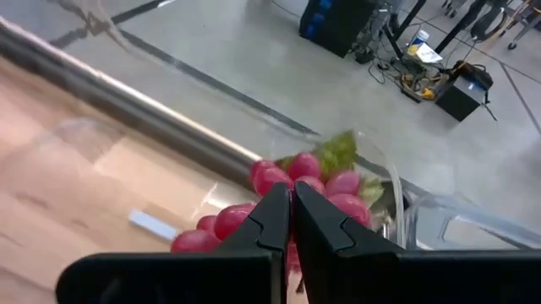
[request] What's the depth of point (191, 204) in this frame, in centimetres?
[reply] 22.2 cm
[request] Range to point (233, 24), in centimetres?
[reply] 218.8 cm
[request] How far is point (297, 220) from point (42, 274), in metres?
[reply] 0.171 m
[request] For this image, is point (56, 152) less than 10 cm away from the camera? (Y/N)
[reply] N
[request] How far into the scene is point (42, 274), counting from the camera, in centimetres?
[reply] 16.3 cm
